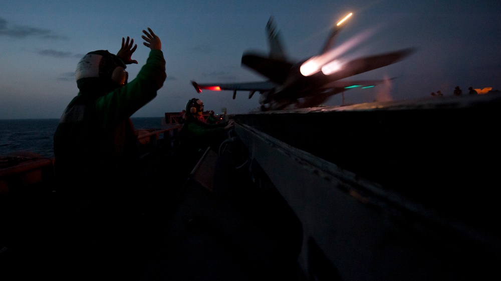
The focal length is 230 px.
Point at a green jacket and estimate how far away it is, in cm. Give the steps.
Pixel: (104, 127)
Edge pixels: (61, 179), (163, 53)
Size in the image = √((163 - 61)² + (179 - 53)²) = 162 px
Physical size ≈ 88.0 cm
Depth = focal length · physical size / size in the image = 230 · 88.0 / 162 = 124.9 cm
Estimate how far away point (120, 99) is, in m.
1.206
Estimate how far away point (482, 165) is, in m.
0.569
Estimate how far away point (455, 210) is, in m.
0.604
